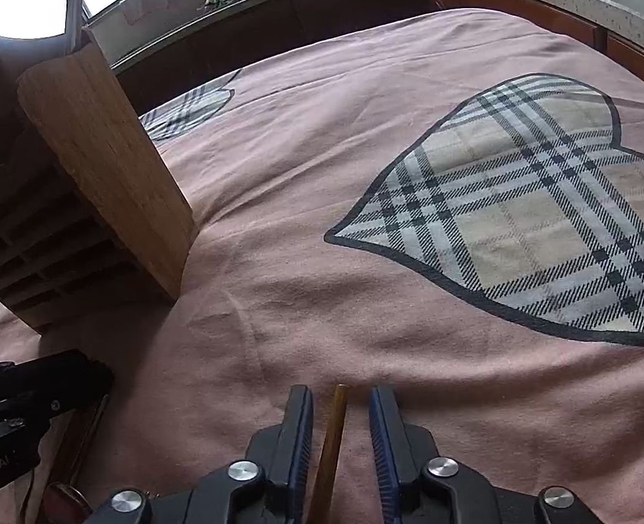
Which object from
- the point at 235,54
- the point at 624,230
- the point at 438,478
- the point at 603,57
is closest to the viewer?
the point at 438,478

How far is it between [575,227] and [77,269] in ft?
0.78

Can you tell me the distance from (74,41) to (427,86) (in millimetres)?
235

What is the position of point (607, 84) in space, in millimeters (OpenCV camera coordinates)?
(195, -130, 193)

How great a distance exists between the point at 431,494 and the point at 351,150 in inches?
7.88

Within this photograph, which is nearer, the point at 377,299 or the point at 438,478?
the point at 438,478

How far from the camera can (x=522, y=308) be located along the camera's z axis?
0.12 m

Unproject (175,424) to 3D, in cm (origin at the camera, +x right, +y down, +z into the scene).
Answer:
(-6.1, 6.5, 14.1)

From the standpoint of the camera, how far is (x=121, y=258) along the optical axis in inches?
6.77

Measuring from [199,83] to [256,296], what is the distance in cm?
125.4

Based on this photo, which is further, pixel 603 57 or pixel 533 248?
pixel 603 57

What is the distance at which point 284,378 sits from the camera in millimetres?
140

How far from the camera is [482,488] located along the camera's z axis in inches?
2.48

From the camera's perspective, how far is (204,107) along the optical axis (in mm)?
394

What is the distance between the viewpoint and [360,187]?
202 mm

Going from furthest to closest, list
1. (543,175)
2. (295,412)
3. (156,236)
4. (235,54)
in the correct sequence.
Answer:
(235,54) → (156,236) → (543,175) → (295,412)

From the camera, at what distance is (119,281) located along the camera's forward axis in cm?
18.5

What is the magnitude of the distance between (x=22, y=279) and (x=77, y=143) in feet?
0.35

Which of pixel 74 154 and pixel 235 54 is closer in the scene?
pixel 74 154

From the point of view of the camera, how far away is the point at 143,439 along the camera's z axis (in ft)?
0.46

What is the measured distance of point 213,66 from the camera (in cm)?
113.6

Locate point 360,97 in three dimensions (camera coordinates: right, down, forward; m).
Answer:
(0.028, -0.127, 0.277)

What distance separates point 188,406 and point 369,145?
17.6cm
